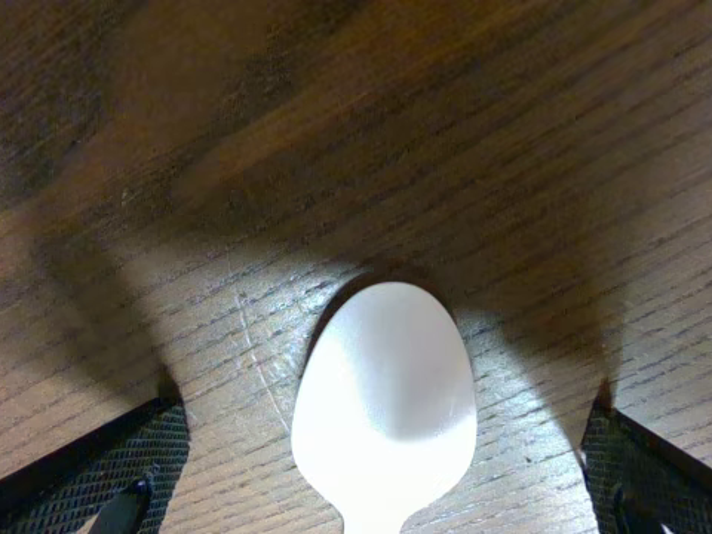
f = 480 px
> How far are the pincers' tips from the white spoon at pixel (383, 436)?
Around 0.007 m.
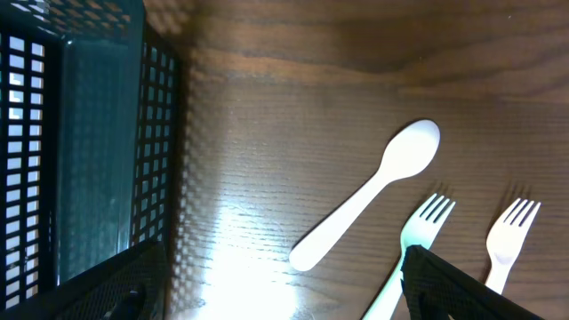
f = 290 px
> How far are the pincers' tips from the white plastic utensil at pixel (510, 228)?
Around 0.224 m.
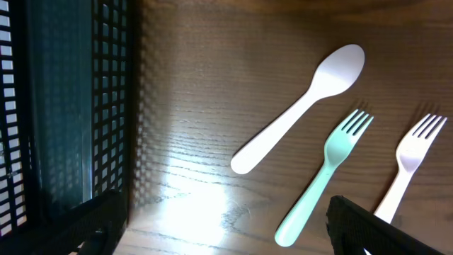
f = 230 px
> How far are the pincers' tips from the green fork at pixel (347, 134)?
Around 0.170 m.
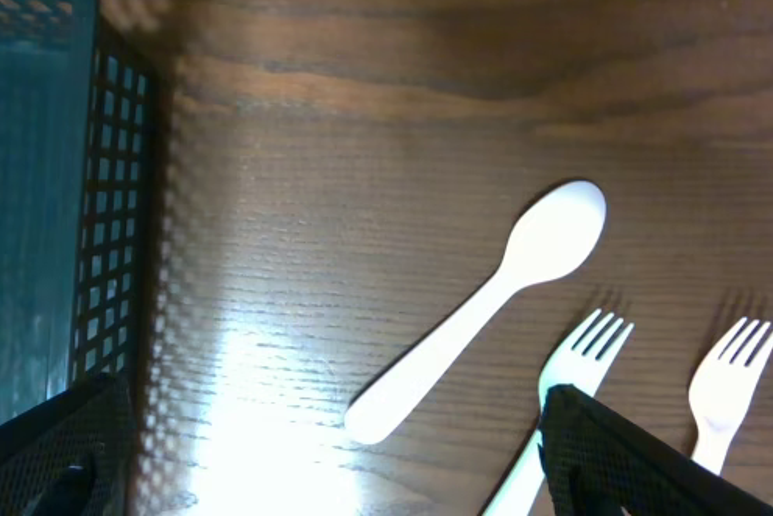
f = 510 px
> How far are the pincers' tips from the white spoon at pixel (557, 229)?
Around 0.171 m.
